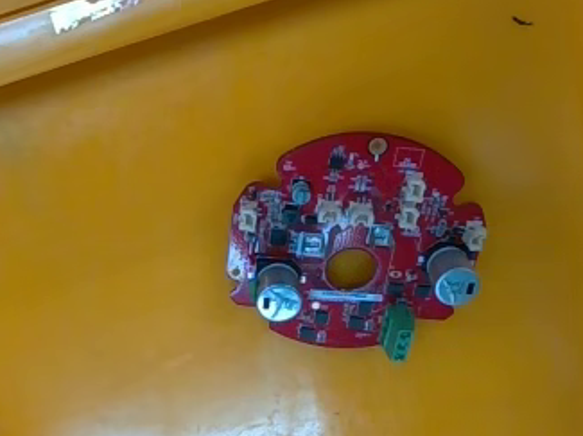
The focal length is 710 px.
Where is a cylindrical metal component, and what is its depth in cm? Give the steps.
Location: (278, 291)
Opposite edges: (278, 264), (278, 322)
Span in pixels = 322 - 264 = 58 px
Real span ≈ 2.0 cm
Distance from the camera = focal length × real span / span in pixels = 710 × 2.0 / 58 = 24.5 cm
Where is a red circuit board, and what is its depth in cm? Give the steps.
Location: (393, 200)
Opposite edges: (230, 239), (483, 239)
Span in pixels = 483 - 230 = 253 px
Real span ≈ 9.0 cm
Distance from the camera = focal length × real span / span in pixels = 710 × 9.0 / 253 = 25.3 cm
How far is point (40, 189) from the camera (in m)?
0.250
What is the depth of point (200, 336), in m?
0.274
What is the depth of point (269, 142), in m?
0.250
